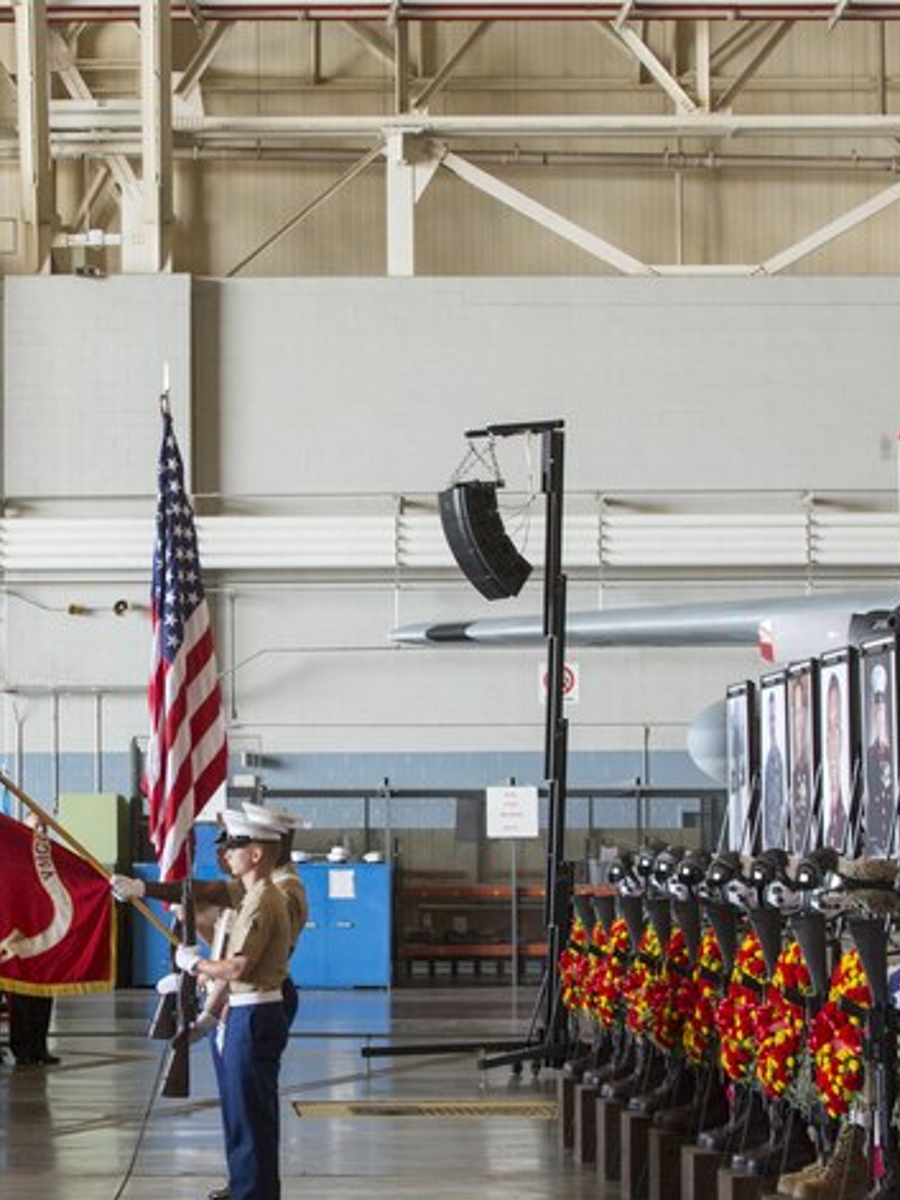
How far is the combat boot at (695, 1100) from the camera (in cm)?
1011.7
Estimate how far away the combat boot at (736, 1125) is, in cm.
917.2
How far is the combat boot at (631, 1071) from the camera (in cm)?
1107.8
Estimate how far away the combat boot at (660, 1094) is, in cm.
1035.9
